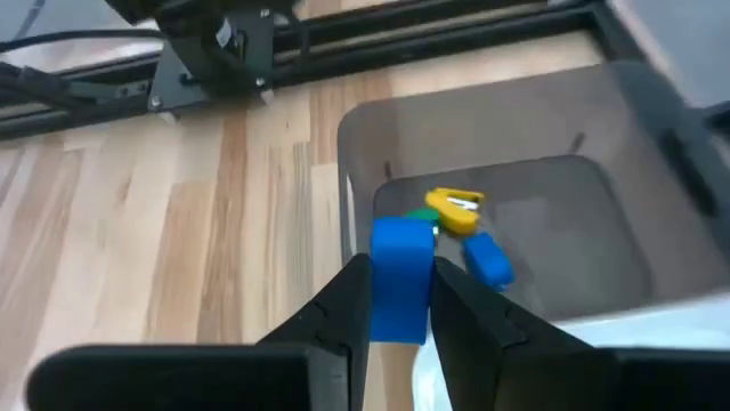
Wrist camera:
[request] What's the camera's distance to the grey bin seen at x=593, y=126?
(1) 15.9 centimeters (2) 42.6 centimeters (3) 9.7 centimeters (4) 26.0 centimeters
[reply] (4) 26.0 centimeters
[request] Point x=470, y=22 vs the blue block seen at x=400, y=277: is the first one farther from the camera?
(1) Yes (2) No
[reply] (1) Yes
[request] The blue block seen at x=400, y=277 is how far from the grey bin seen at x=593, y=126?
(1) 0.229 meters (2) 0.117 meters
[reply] (1) 0.229 meters
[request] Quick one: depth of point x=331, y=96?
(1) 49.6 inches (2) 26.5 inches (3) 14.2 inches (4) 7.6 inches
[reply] (3) 14.2 inches
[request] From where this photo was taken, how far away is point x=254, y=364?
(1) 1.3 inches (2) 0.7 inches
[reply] (1) 1.3 inches
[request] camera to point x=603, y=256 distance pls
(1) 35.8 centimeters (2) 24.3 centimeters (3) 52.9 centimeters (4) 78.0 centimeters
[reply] (2) 24.3 centimeters
